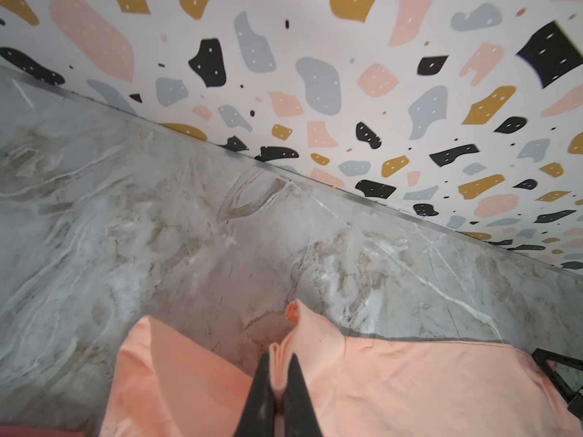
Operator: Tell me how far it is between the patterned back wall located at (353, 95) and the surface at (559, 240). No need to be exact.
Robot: Roughly 19 inches.
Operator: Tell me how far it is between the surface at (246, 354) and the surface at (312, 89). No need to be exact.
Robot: Roughly 9 inches.
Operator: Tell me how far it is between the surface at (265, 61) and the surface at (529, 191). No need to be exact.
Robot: Roughly 14 inches.
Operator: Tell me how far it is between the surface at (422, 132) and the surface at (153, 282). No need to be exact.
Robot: Roughly 12 inches.
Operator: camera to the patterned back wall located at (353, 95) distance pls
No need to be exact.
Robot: Roughly 9 inches.
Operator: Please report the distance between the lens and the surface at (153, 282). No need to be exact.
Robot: Roughly 8 inches.
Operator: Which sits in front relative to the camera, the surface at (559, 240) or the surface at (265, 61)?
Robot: The surface at (265, 61).
